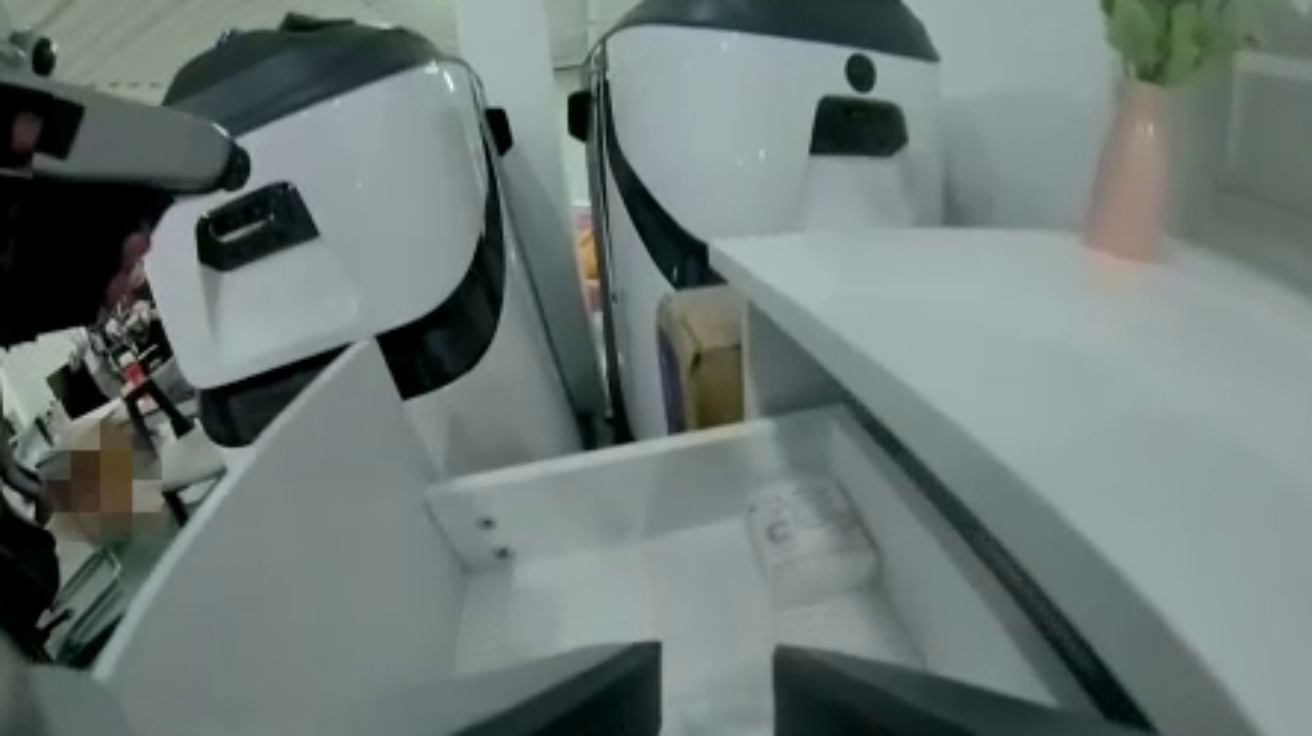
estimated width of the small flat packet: 7.0 cm
